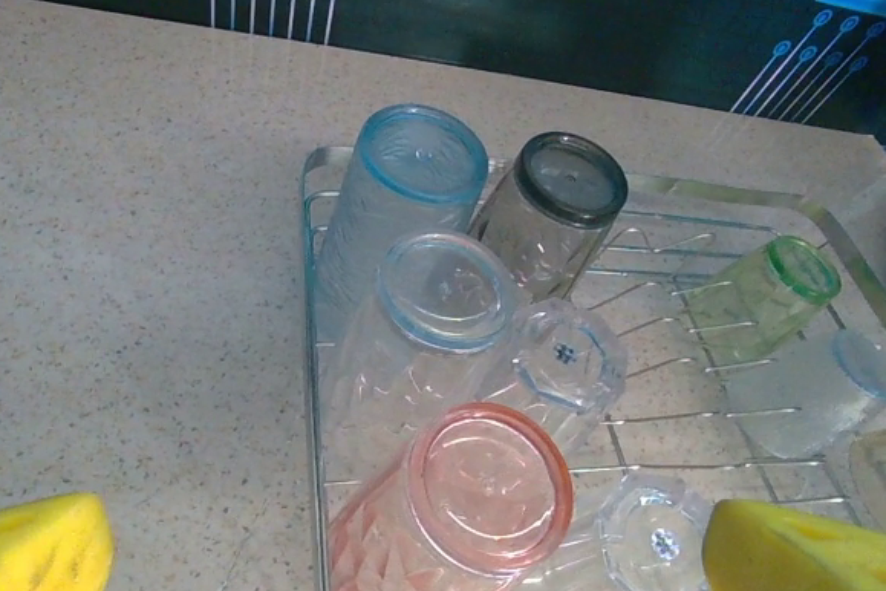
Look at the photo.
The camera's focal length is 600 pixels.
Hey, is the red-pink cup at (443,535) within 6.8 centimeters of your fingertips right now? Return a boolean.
false
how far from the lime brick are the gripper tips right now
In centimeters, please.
not visible
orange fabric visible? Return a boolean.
false
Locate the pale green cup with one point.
(764,290)
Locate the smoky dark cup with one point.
(557,205)
